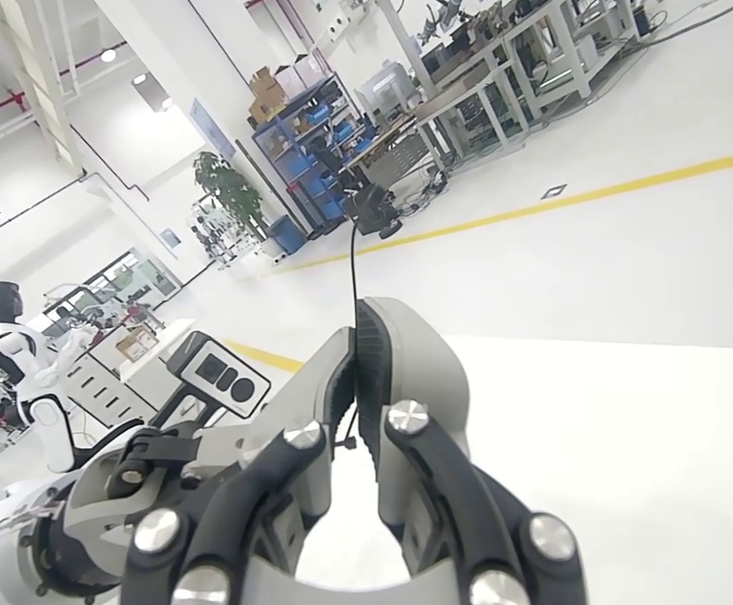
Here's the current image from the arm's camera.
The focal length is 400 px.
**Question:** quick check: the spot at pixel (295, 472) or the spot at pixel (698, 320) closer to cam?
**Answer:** The spot at pixel (295, 472).

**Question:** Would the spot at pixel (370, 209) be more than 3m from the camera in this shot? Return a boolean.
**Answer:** True

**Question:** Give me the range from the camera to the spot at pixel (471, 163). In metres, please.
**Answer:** 4.01m.

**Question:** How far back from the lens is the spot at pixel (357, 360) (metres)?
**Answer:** 0.12m.

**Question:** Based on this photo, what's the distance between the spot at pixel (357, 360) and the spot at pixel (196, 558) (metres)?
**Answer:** 0.07m.

